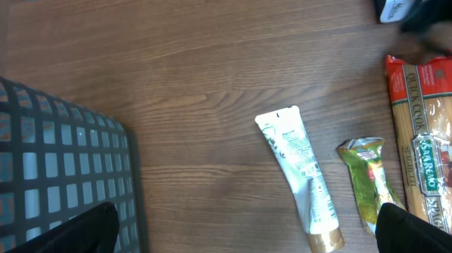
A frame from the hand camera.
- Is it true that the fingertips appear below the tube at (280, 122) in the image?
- yes
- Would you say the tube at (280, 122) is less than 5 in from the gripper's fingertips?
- no
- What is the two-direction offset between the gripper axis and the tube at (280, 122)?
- right 2.2 in and down 3.3 in
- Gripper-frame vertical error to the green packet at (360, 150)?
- down 3.7 in
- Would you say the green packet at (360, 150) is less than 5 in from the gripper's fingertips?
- no
